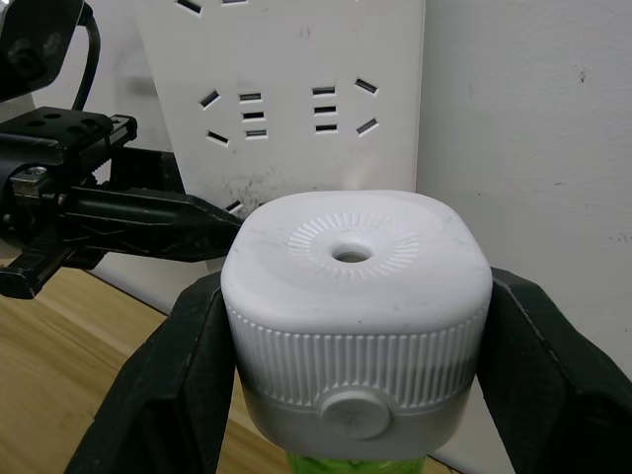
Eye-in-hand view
In three-dimensional space, how far apart are the spot at pixel (x=73, y=314) and the spot at pixel (x=253, y=314)? (Unit: cm) Answer in a sentence.
In the real scene, the spot at pixel (x=73, y=314) and the spot at pixel (x=253, y=314) are separated by 39.2 cm, point to point.
What's the camera depth reading for the spot at pixel (x=73, y=314)? (Unit: cm) Answer in a sentence.
The camera is separated from the spot at pixel (x=73, y=314) by 38.1 cm.
In terms of depth, which comes first from the camera: the spot at pixel (x=249, y=43) or the spot at pixel (x=253, y=314)? Answer in a sentence.
Measured from the camera, the closer of the spot at pixel (x=249, y=43) and the spot at pixel (x=253, y=314) is the spot at pixel (x=253, y=314).
When you look at this photo, can you tell me which of the two, the spot at pixel (x=231, y=313) or the spot at pixel (x=41, y=184), is positioned farther away from the camera that took it? Answer in a sentence.
Between the spot at pixel (x=41, y=184) and the spot at pixel (x=231, y=313), the one that lies farther from the camera is the spot at pixel (x=41, y=184).
